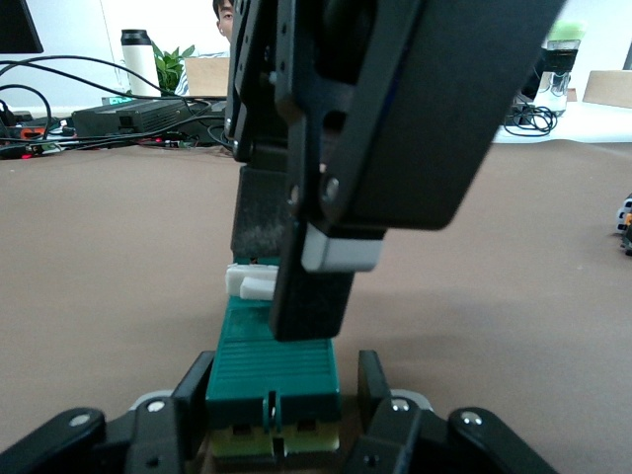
How far is the spot at pixel [531, 254] from where the picture was taken, in millimetres?
=> 265mm from the camera.
The spot at pixel [481, 339] or the spot at pixel [369, 90]: which one is farther away from the camera?
=> Probably the spot at pixel [481, 339].
How far is the spot at pixel [548, 92] from me, looking through this camera, in millimetres?
=> Somewhere near 955mm.
